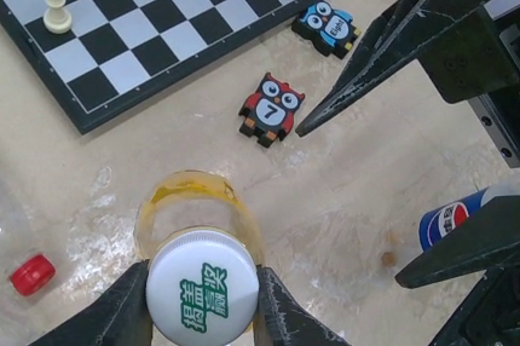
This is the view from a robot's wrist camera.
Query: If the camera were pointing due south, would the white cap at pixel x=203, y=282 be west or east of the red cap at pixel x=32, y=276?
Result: west
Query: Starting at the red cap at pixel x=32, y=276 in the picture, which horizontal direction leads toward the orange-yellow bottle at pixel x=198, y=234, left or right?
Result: right
